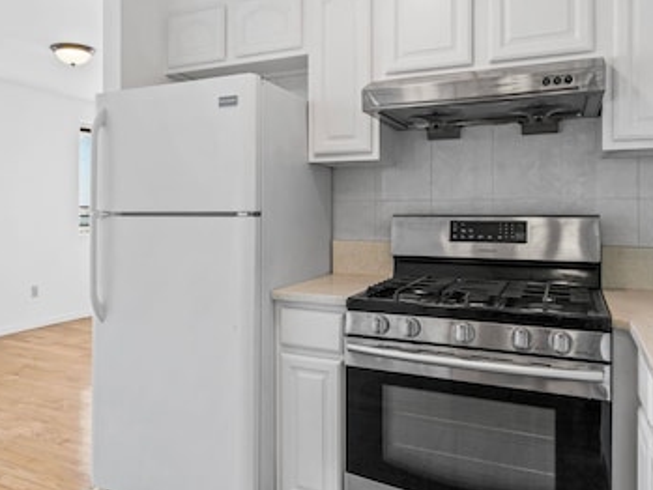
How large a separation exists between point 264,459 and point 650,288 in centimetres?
156

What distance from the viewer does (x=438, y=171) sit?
8.58 ft

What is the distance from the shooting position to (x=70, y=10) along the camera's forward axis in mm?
3492

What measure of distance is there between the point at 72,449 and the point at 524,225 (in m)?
2.37

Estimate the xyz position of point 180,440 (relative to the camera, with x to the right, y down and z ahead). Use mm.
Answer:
(-544, 719, 2195)

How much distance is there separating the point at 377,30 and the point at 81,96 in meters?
4.51

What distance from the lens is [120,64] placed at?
8.29ft

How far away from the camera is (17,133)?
5.32 meters

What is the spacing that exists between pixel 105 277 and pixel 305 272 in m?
0.81

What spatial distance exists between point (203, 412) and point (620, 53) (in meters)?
1.90

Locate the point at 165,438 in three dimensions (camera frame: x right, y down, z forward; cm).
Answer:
(-61, 72, 222)

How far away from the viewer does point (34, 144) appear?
18.1 ft

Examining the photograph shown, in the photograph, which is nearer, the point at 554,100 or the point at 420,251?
the point at 554,100

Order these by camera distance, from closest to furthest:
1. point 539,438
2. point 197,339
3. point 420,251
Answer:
point 539,438, point 197,339, point 420,251

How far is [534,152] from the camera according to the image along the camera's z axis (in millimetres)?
2461

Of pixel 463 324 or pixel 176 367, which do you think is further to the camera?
pixel 176 367

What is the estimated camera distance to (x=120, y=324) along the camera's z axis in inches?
89.9

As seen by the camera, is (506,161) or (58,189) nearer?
(506,161)

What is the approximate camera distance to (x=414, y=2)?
231 centimetres

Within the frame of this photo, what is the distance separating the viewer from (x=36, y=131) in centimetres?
553

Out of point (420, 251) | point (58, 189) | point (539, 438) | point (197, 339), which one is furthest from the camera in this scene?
point (58, 189)

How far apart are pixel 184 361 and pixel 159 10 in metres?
1.71

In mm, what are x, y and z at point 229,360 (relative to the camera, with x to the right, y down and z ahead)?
(-349, 404, 2101)
